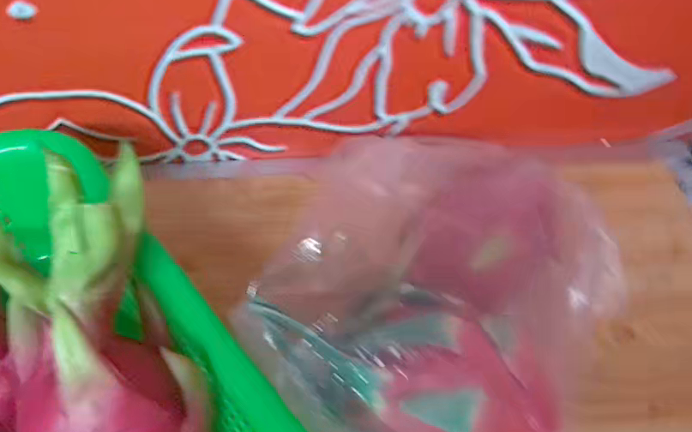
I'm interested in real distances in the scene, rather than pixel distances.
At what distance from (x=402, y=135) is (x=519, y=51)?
0.365 feet

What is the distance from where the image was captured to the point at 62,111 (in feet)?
1.591

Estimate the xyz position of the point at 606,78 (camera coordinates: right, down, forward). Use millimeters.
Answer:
(207, -102, 535)

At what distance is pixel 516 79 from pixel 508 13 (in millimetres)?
61

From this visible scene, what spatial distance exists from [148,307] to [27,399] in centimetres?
7.8

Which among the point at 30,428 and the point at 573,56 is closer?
the point at 30,428

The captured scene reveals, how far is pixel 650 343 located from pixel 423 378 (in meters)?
0.210

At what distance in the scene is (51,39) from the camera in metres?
0.440

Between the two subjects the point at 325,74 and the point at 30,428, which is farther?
the point at 325,74

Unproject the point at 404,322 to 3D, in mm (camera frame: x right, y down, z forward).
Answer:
(29, 56, 324)

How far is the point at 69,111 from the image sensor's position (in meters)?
0.486

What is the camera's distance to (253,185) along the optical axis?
50.7 cm

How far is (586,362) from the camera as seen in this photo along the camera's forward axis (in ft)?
1.388

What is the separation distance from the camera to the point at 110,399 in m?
0.247

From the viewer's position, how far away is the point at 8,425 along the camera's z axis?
277 mm

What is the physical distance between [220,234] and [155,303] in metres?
0.162

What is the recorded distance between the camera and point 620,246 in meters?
0.489

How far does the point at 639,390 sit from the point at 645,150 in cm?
23.9

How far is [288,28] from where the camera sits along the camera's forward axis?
1.521ft

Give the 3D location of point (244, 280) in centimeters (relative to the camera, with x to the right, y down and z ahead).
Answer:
(-8.3, 4.8, 44.4)
